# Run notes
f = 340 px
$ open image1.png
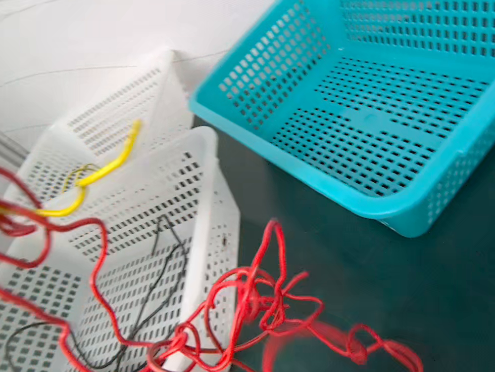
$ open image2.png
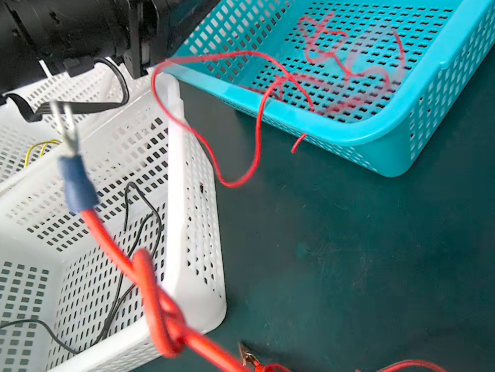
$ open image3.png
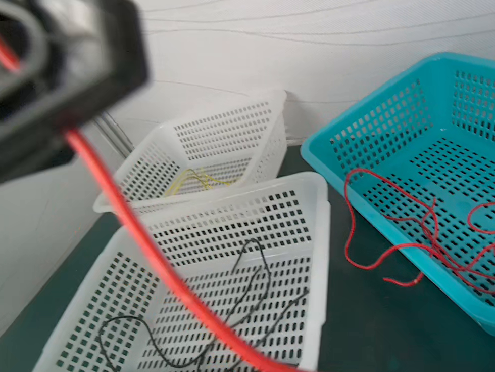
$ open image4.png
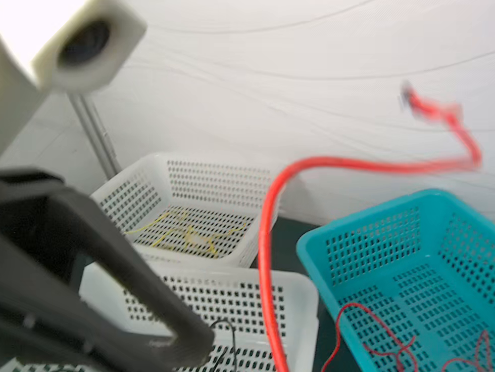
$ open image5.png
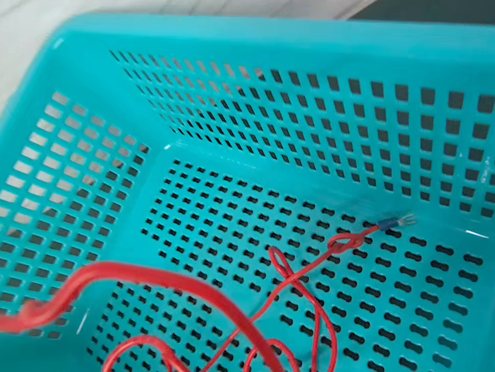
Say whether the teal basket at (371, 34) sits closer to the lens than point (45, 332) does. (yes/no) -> Yes
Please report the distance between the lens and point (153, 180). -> Its depth is about 32.9 centimeters.
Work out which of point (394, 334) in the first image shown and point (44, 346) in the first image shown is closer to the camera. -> That would be point (394, 334) in the first image shown.
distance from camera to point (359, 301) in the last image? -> Close to 19.9 centimeters.
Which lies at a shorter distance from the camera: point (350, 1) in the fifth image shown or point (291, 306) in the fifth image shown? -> Point (291, 306) in the fifth image shown is nearer the lens.
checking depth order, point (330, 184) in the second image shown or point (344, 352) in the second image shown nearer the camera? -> That would be point (344, 352) in the second image shown.
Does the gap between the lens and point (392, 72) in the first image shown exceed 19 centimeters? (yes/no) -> Yes
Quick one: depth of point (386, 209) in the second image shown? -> I'd say 27.0 centimeters.
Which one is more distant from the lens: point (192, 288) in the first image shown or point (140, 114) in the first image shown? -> Point (140, 114) in the first image shown lies farther out.
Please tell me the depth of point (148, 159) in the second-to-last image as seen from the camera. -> It's about 77.0 centimeters away.
